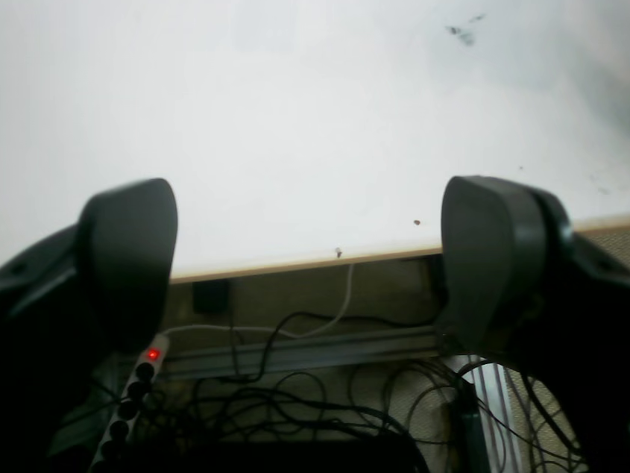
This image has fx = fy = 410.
Question: Is the power strip at (133, 395) at less than 2000 millimetres from the camera?
Answer: yes

Question: Camera-wise, point (332, 304) or point (429, 74), which is closer?
Answer: Point (429, 74) is closer to the camera.

Question: What's the distance from my viewpoint to point (337, 301)?
Answer: Depth: 943 millimetres.

Question: At what distance from the camera does point (336, 87) appear?
Answer: Estimated at 200 millimetres.

